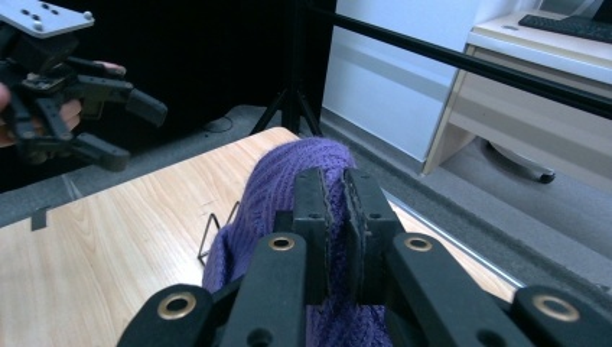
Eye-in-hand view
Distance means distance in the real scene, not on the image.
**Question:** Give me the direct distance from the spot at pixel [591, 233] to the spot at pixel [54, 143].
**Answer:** 1.87m

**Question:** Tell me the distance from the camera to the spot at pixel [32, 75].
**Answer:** 0.26m

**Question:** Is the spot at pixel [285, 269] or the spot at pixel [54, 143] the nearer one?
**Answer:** the spot at pixel [285, 269]

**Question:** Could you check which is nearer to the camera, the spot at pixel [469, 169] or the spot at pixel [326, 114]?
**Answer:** the spot at pixel [469, 169]

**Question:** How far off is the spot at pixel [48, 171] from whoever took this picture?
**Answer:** 1.42m

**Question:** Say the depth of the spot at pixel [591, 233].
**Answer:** 1.38m

